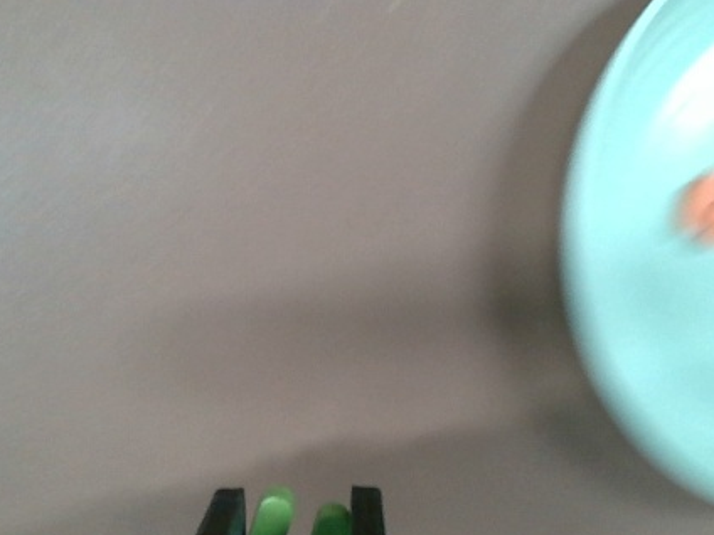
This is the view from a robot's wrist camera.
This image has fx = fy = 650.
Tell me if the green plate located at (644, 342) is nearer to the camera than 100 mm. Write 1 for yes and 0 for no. 0
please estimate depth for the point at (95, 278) Estimated at 8.0 in.
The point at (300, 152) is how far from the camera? Looks like 8.3 in.
